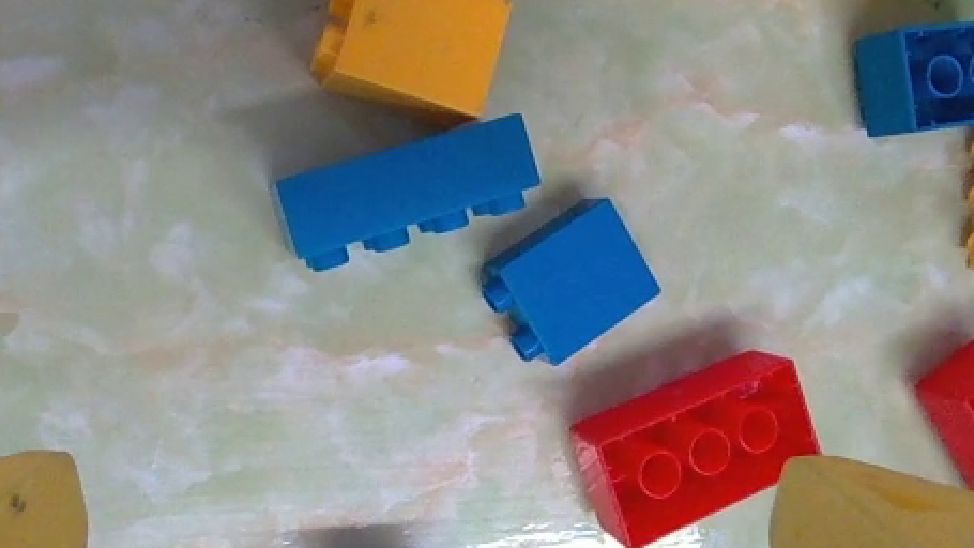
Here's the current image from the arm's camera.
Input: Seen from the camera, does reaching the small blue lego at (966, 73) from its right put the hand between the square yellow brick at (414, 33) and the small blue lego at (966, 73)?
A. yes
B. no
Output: B. no
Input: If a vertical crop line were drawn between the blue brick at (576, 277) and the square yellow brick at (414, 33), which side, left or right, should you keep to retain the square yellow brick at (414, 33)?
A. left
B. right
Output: A. left
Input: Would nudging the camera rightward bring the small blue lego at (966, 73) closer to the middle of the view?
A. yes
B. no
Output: A. yes
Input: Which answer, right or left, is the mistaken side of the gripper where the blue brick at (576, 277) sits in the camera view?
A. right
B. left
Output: B. left
